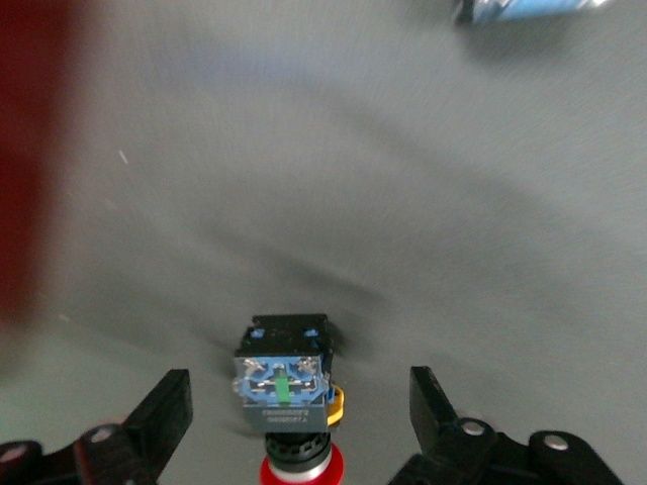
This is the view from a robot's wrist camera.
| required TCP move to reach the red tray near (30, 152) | 102 mm left, 99 mm up and 8 mm back |
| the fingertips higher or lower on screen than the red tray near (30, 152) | lower |
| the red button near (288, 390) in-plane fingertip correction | 3 mm left and 14 mm up |
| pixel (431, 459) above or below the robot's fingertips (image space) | below |
